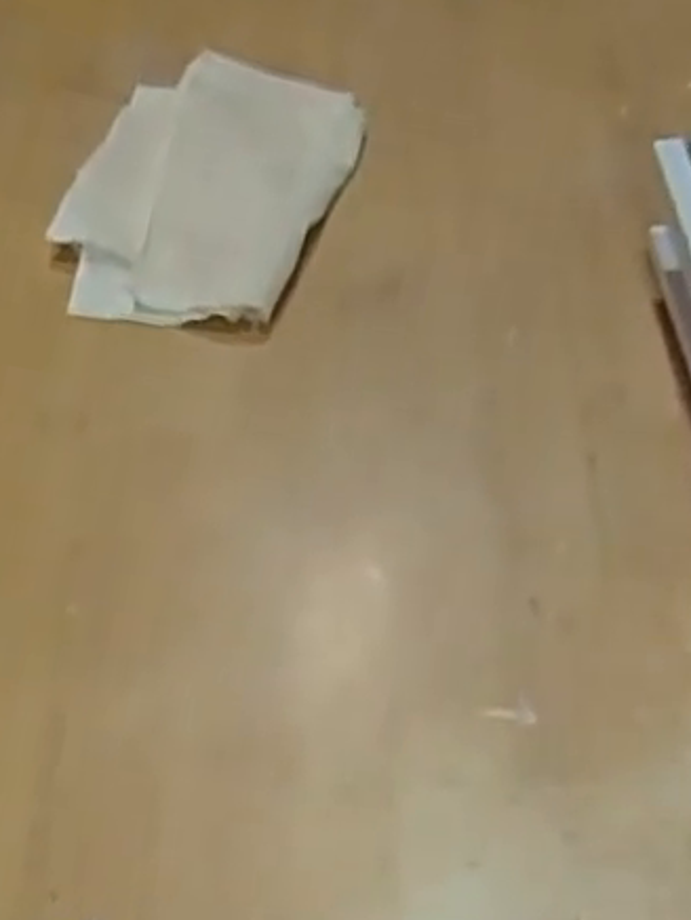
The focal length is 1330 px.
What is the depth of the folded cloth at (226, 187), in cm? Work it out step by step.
Edges: (69, 185), (345, 183)
Physical span ≈ 13.1 cm
Apparent span = √((345 − 69)² + (185 − 183)²) = 276 px
Depth = focal length × physical span ÷ apparent span = 1330 × 13.1 ÷ 276 = 63.1 cm
